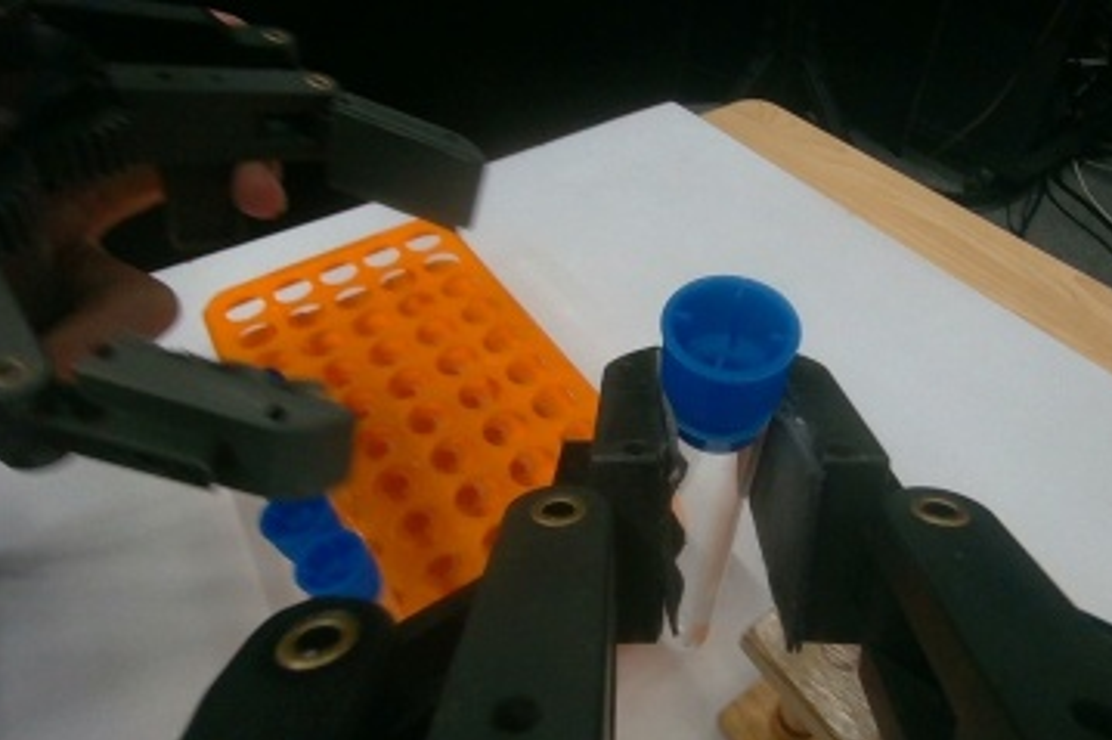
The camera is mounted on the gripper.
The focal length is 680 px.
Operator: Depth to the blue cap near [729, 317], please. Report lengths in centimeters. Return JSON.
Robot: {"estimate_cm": 6.9}
